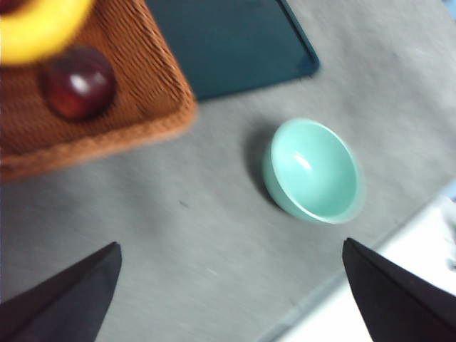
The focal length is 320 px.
Looking at the picture, are the fingertips to the right or to the left of the banana near (37, 30)? Right
Image-space vertical direction needed to move the round glossy dark maroon plum near (78, 82) onto the banana near (37, 30): up or down? Up
Measured from the camera, is the banana near (37, 30) farther or closer than the bowl near (311, 169)? Closer
Is the gripper to the right or left of the round glossy dark maroon plum near (78, 82) in the image? Right
Is it left or right that the bowl near (311, 169) needs to move in order to be horizontally centred in the image? Left
As seen in the frame, should the banana near (37, 30) be carried up or down to reach the bowl near (311, 169)? Down
